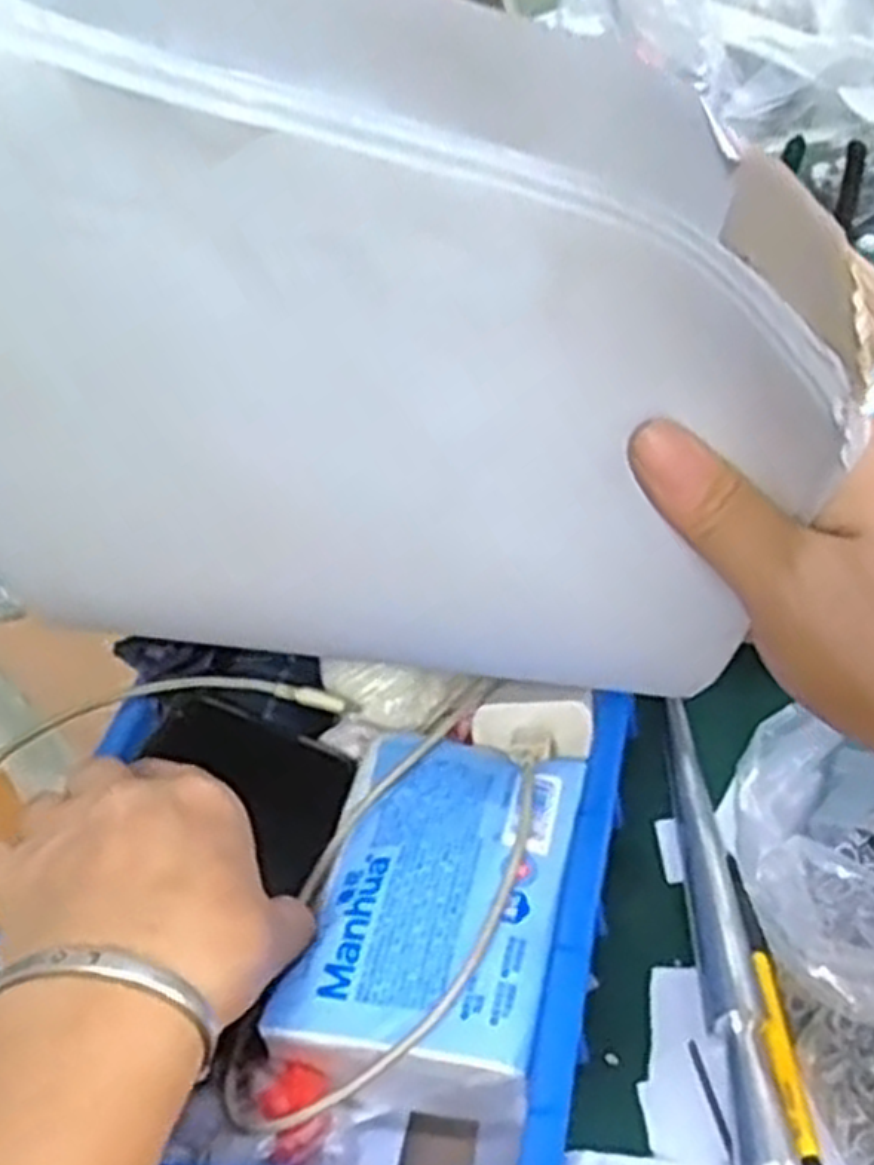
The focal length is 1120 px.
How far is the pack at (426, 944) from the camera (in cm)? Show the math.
Endpoints: (449, 741), (378, 1115)
Actual size: about 13.0 cm
Size in the image = sqrt((449 - 378)^2 + (1115 - 741)^2) = 381 px
Depth = focal length * actual size / size in the image = 1120 * 13.0 / 381 = 38.2 cm
